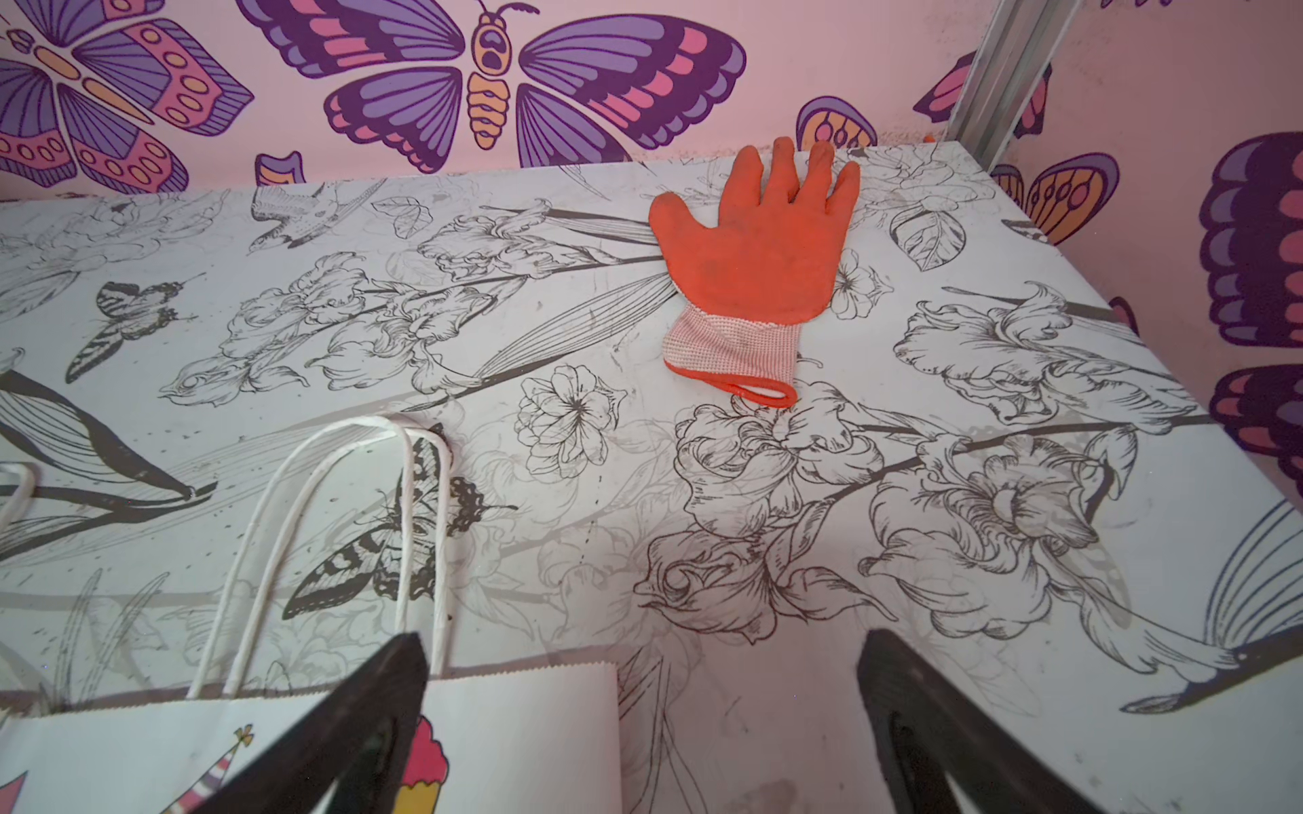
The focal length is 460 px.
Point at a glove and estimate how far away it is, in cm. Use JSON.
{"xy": [753, 269], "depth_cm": 26.9}
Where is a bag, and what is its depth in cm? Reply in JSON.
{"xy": [518, 736], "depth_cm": 14.7}
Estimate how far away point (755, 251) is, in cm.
27.7
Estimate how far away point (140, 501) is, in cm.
21.1
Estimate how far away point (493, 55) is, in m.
0.352
